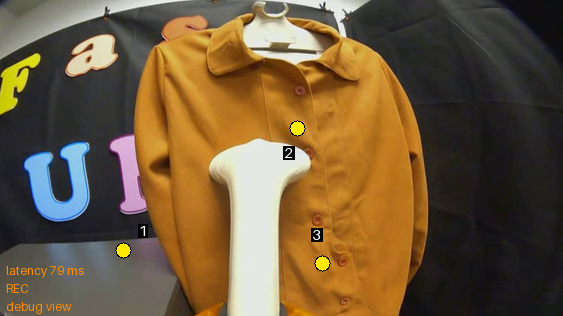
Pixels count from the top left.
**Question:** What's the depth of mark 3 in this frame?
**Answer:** Around 11.6 inches.

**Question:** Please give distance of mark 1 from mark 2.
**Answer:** Around 14.4 inches.

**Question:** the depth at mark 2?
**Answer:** Around 12.4 inches.

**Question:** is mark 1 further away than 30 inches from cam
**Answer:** No.

